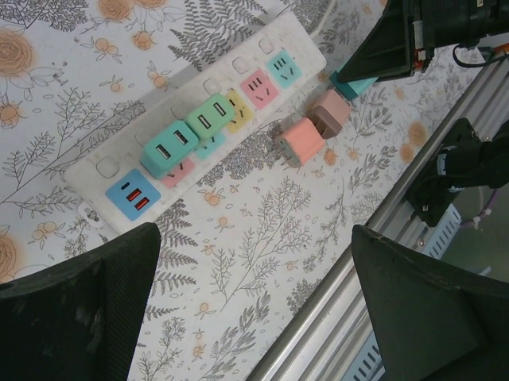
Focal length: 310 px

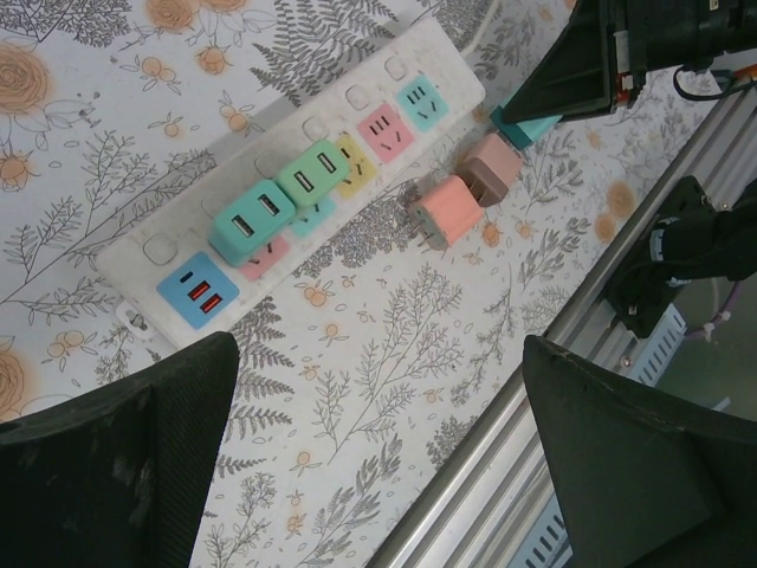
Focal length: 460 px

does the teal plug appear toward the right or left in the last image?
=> Left
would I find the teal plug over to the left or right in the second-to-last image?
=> Left
